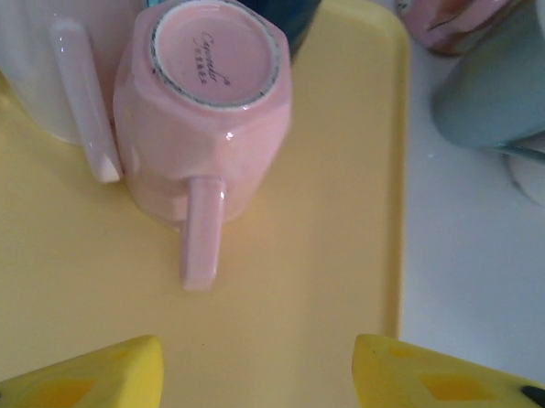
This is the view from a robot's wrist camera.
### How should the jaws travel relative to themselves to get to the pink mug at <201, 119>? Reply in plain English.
To bring the fingertips to the pink mug at <201, 119>, the gripper must move 1.9 centimetres left, 4.9 centimetres up and 5.6 centimetres forward.

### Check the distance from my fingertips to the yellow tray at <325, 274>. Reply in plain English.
Measured at the fingertips, my distance to the yellow tray at <325, 274> is 15.0 centimetres.

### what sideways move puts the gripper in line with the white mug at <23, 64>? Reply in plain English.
To be in line with the white mug at <23, 64>, the fingertips should slide 10.3 centimetres left.

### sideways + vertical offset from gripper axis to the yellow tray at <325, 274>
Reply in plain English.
To center the yellow tray at <325, 274> on the tool axis, the gripper moves 4.5 centimetres right and 6.3 centimetres down.

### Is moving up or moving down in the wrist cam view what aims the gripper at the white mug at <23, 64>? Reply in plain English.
To line up on the white mug at <23, 64>, the camera view shows the gripper should go up.

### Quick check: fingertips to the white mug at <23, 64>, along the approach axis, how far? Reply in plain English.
Looking down the gripper's axis, the fingertips are behind the white mug at <23, 64> by 10.1 centimetres.

